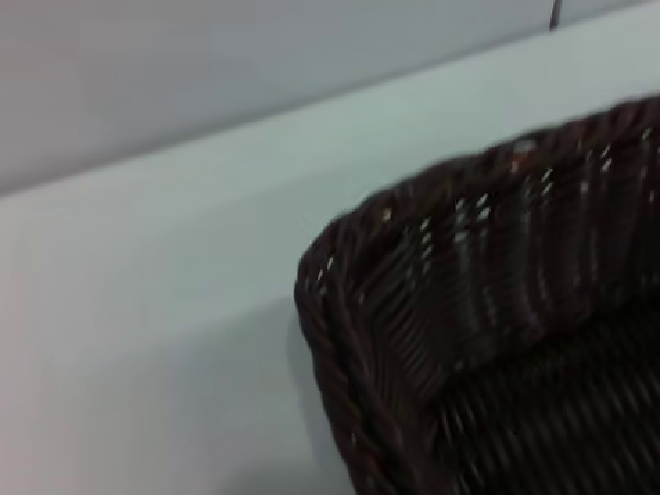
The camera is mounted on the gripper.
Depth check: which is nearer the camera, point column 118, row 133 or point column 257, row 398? point column 257, row 398
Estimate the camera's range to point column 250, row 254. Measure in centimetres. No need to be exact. 43
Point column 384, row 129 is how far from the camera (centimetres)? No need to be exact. 46
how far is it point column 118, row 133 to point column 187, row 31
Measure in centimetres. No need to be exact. 7
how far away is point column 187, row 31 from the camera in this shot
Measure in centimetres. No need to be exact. 42
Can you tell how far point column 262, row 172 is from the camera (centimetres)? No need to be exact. 46
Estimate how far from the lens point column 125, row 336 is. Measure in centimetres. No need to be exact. 41
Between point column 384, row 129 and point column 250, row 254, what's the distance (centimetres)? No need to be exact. 10
